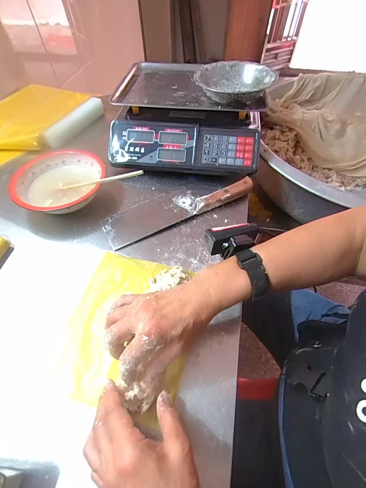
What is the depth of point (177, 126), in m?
0.517
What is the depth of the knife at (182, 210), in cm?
47.3
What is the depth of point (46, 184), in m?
0.451
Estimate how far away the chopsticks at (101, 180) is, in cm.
44.2
